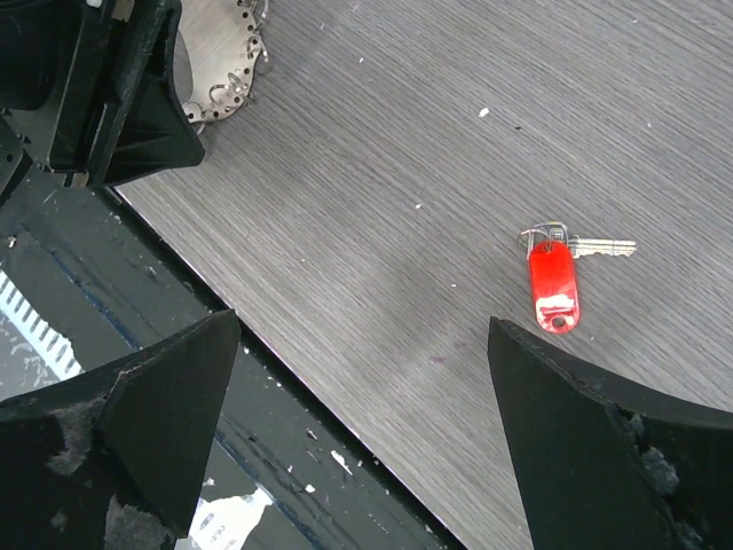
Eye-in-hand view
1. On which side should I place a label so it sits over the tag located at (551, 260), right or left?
right
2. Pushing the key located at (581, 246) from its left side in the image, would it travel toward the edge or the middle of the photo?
the edge
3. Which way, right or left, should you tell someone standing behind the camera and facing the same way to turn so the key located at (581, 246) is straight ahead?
right
